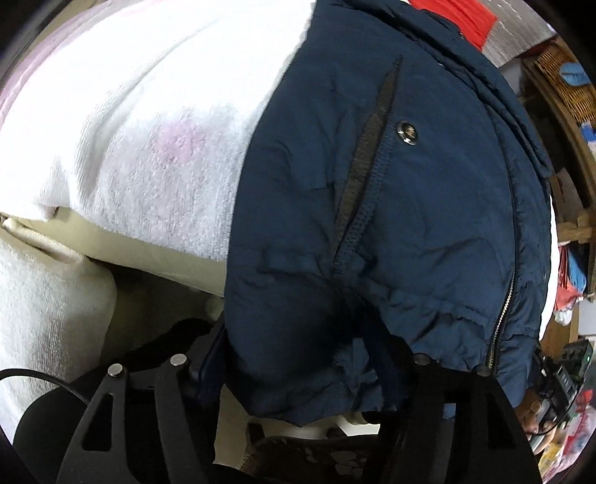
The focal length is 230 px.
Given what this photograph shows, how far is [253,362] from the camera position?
4.05 inches

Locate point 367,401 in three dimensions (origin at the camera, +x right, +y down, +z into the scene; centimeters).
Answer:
(4.7, 10.0, 12.7)

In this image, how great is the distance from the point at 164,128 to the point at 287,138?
0.078 m

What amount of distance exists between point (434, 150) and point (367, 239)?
7.8cm

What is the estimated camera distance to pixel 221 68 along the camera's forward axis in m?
0.109

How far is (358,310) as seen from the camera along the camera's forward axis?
12.3 centimetres

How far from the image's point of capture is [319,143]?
115mm

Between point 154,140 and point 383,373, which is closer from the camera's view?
point 383,373

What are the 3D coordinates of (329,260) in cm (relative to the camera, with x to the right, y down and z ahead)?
(1.7, 0.3, 12.1)

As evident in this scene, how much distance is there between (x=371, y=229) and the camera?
0.120 m

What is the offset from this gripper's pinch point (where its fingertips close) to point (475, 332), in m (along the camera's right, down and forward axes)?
(0.154, 0.032, 0.014)

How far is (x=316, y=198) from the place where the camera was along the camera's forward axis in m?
0.118

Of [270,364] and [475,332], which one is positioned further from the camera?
[475,332]

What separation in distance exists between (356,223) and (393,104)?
3.30 inches

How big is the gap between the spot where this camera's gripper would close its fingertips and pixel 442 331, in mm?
111

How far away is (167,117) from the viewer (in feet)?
0.346

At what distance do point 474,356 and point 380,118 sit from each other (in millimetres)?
213

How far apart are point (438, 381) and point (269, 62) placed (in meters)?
0.196

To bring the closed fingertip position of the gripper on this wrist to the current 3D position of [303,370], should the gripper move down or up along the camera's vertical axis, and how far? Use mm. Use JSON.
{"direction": "down", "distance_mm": 26}

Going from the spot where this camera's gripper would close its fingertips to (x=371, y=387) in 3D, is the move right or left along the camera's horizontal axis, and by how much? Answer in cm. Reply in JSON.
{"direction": "right", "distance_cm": 5.0}

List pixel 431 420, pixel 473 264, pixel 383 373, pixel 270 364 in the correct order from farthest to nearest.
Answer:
pixel 473 264, pixel 270 364, pixel 383 373, pixel 431 420

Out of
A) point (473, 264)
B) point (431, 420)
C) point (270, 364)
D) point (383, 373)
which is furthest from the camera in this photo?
point (473, 264)

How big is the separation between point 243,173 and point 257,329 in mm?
79

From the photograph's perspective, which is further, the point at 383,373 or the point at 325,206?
the point at 325,206

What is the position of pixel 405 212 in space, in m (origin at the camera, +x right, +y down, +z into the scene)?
(0.062, -0.024, 0.119)

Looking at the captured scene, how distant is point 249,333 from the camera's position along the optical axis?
10.3 centimetres

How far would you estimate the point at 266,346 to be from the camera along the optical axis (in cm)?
10.4
